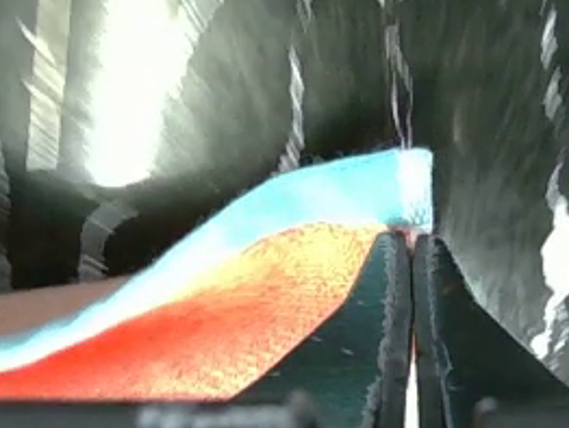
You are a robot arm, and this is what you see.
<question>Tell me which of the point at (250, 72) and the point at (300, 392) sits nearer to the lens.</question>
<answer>The point at (300, 392).</answer>
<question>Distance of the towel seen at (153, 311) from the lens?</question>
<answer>19.5 centimetres.</answer>
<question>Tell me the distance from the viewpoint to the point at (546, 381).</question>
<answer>8.4 centimetres.</answer>
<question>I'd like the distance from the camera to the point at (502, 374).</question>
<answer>8.5 centimetres.</answer>
